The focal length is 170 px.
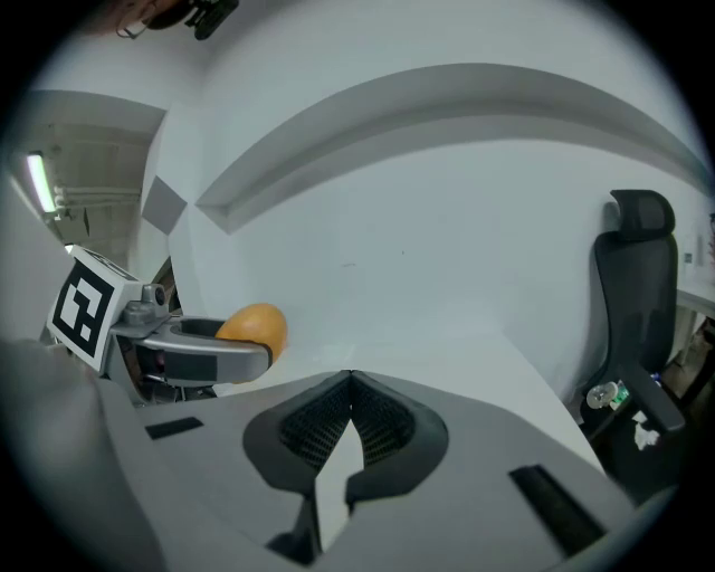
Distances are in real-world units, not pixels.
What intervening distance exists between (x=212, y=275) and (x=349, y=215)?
63.4 cm

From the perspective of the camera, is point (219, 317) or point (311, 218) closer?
point (311, 218)

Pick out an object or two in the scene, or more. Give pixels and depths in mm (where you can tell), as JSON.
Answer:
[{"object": "black office chair", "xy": [637, 292]}, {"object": "food", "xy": [254, 327], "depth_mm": 125}]

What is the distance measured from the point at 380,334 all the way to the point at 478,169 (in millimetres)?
570

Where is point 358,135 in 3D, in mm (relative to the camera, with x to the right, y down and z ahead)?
(3, -463, 422)

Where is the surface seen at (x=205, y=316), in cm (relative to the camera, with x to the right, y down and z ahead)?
(-64.2, 13.3, 56.4)

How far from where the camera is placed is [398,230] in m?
0.452

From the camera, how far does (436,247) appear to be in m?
0.429

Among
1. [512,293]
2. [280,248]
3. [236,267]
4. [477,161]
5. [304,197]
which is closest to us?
[477,161]

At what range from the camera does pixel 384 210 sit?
0.451 meters

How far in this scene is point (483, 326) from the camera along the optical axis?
42.4cm

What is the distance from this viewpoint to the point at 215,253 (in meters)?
0.616

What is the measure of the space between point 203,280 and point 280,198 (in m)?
0.470

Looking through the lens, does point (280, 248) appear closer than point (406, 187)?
No

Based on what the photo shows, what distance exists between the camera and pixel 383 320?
518 millimetres

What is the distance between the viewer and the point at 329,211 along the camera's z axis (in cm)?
50.2

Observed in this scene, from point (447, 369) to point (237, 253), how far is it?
0.899m

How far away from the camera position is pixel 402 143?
0.392m
